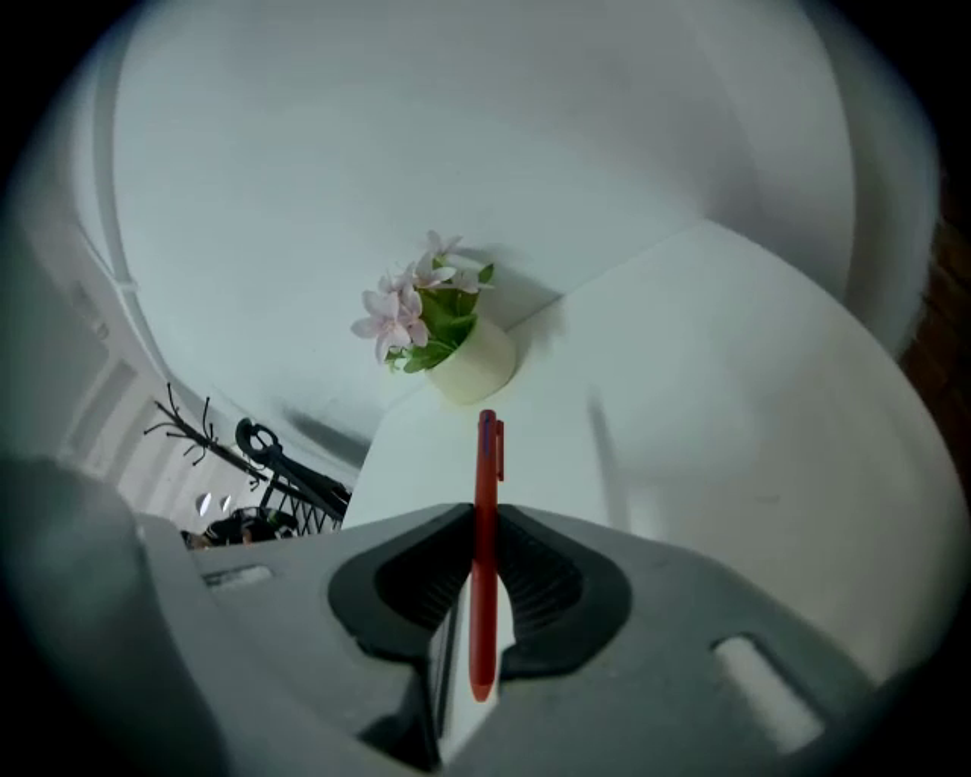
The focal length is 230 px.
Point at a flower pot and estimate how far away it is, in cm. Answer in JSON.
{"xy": [465, 351], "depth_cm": 27.2}
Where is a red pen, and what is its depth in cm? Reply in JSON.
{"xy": [483, 545], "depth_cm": 9.7}
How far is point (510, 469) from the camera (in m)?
0.215
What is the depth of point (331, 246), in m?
0.303
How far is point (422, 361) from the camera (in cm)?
30.3
